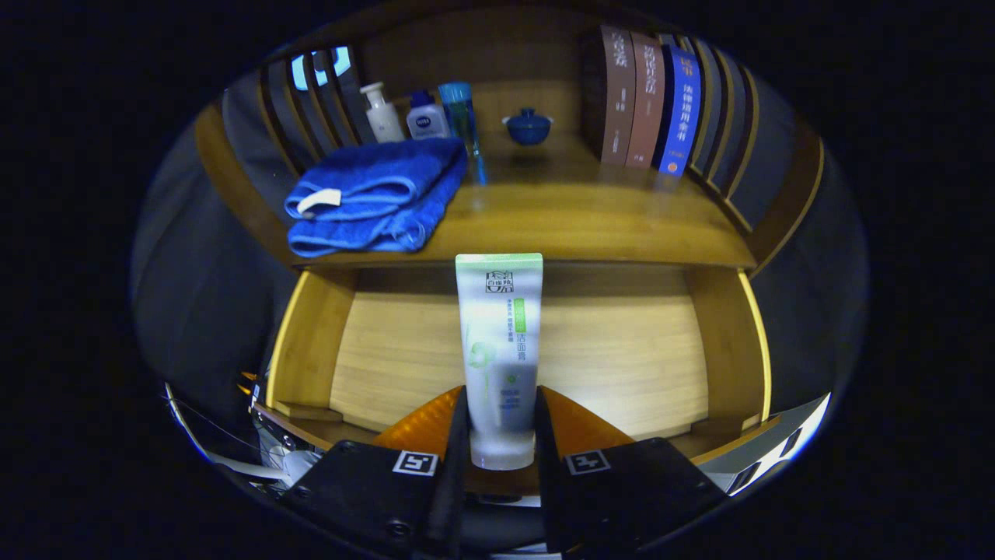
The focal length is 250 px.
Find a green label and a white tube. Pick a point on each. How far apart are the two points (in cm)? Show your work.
Green label: pixel (519, 302), depth ~ 11.8 cm
White tube: pixel (499, 278), depth ~ 11.6 cm
Difference across the image ~ 1.5 cm
Depth difference = 11.8 - 11.6 = 0.2 cm
Total distance = sqrt(difference across the image**2 + depth difference**2) = sqrt(1.5**2 + 0.2**2) = 1.5 cm
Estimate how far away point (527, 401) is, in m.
0.12
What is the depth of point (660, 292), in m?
0.29
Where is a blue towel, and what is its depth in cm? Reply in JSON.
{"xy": [389, 224], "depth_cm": 20.1}
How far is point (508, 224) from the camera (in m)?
0.22
